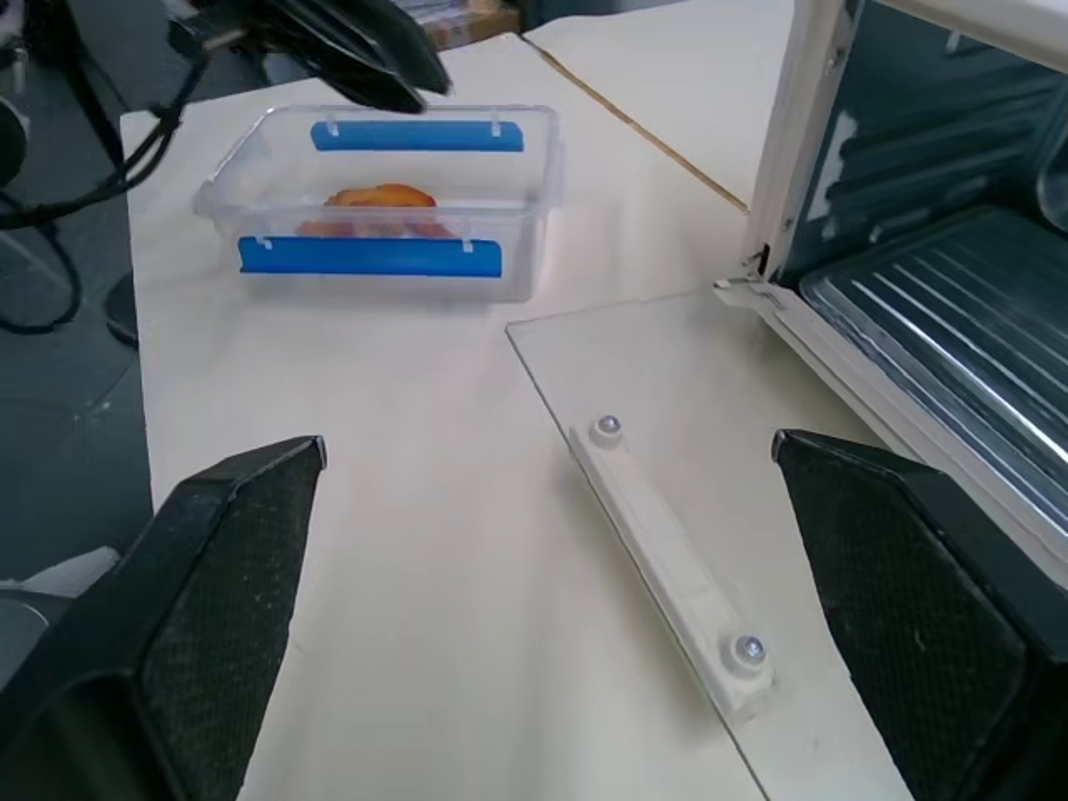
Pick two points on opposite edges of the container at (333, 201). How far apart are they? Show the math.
Real size ≈ 19.3 cm
Endpoints: (194, 200), (551, 203)
Apparent size = √((551 - 194)² + (203 - 200)²) = 357 px
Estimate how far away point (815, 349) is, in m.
0.305
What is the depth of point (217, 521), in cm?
6.8
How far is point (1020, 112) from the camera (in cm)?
32.9
